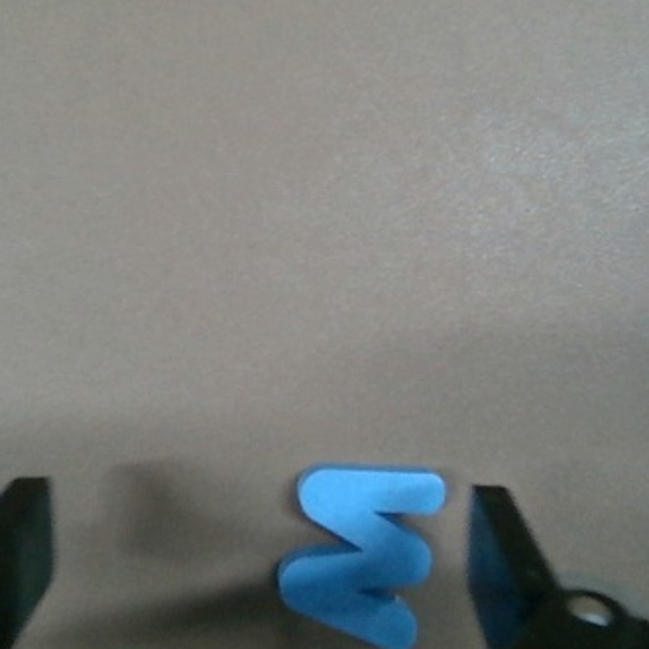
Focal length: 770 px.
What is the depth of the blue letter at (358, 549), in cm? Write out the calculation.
Physical size ≈ 3.4 cm
Endpoints: (341, 630), (377, 469)
Size in the image = √((377 − 341)² + (630 − 469)²) = 165 px
Depth = focal length × physical size / size in the image = 770 × 3.4 / 165 = 15.9 cm
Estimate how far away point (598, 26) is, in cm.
18.8
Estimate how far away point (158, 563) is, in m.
0.167
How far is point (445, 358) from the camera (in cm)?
17.6
